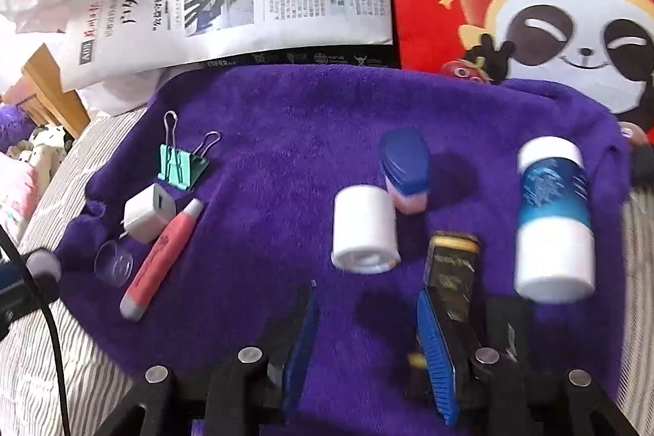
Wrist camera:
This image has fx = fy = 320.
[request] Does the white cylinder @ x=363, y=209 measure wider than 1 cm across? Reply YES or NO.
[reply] YES
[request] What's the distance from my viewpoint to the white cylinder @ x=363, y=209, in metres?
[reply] 0.138 m or so.
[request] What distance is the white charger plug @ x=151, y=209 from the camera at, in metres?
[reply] The depth is 0.161 m.
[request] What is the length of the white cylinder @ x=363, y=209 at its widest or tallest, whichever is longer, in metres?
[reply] around 0.041 m
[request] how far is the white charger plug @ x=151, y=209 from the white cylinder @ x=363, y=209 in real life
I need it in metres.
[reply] approx 0.133 m
